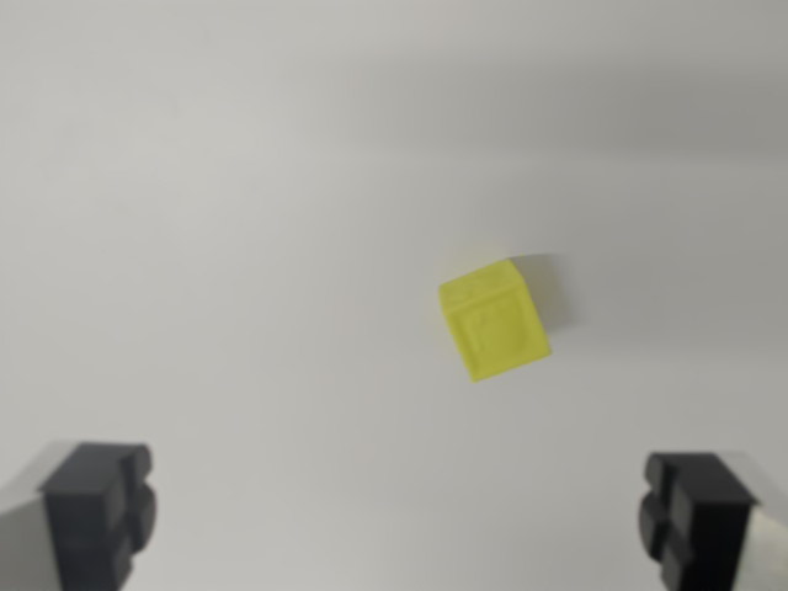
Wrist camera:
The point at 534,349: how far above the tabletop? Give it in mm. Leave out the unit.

49

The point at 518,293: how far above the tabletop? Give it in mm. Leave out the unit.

50

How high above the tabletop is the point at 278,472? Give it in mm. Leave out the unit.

0

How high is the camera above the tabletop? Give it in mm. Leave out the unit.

419

